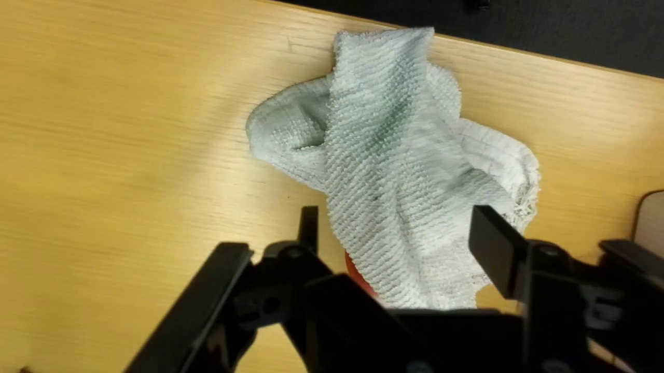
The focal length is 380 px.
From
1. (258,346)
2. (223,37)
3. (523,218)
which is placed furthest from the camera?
(258,346)

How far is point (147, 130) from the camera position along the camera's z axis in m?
0.335

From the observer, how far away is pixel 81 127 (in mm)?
332

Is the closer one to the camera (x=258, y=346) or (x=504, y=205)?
(x=504, y=205)

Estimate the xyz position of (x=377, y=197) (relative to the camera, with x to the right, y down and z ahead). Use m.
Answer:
(0.030, 0.006, 0.262)

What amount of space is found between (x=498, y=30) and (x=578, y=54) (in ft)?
0.770

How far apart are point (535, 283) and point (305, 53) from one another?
27.3cm

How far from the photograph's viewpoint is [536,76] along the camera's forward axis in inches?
13.10

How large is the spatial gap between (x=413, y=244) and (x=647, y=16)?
1.191 m

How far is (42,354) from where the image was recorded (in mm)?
395

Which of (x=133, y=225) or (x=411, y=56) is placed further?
(x=133, y=225)

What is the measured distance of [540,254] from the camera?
0.121 meters

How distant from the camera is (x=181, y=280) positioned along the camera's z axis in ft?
1.236

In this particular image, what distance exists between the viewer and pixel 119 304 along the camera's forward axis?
0.382 m

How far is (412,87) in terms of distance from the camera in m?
0.278

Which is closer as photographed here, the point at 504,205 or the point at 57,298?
the point at 504,205

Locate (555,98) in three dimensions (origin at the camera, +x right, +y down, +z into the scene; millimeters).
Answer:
(198, -79, 338)

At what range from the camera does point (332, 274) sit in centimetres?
10.2

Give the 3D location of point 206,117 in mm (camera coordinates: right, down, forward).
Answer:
(-111, -62, 333)

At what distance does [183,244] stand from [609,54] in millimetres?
1200

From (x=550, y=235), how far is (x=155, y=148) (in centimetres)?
38.2

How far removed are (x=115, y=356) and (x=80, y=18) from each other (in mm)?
328

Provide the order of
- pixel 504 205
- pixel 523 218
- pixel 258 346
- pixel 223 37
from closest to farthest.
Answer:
1. pixel 504 205
2. pixel 223 37
3. pixel 523 218
4. pixel 258 346
